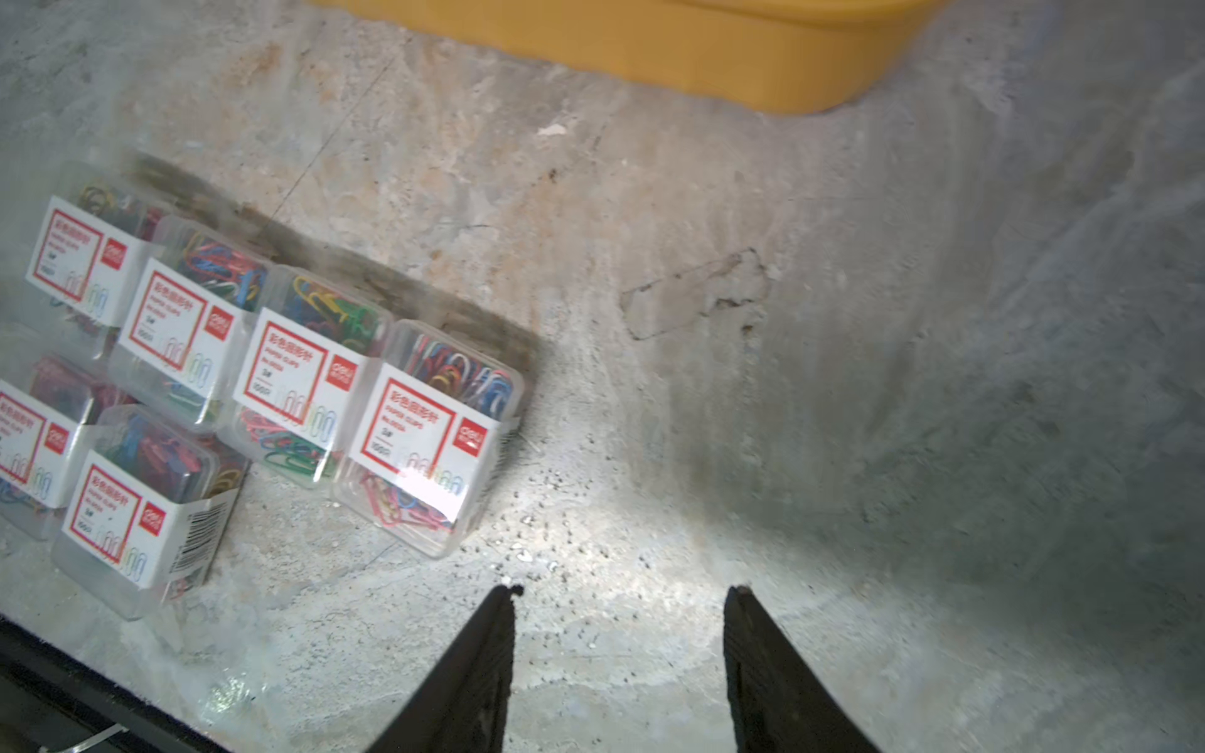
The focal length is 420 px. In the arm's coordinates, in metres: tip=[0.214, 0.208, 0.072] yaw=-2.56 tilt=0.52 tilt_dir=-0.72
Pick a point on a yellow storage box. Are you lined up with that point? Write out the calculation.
Yellow storage box: pixel (780, 56)
Going straight down, the gripper lands at: (642, 516)
Offset right in the picture ≈ 0.043 m
Offset up in the picture ≈ 0.135 m
Picture right, in the arm's axes = (cos(yaw), sin(yaw)) = (cos(-2.56), sin(-2.56)) = (-0.836, -0.549)
Picture up, in the arm's axes = (-sin(yaw), cos(yaw)) = (0.549, -0.836)
Move = offset right × picture right + offset up × picture up = 0.043 × (-0.836, -0.549) + 0.135 × (0.549, -0.836) = (0.038, -0.136) m
Target = tip + move = (0.214, 0.208) + (0.038, -0.136) = (0.252, 0.072) m
Distance to move = √(0.038² + (-0.136)²) = 0.141 m
Lined up (within 0.02 m)? 0.141 ≥ 0.02, so no
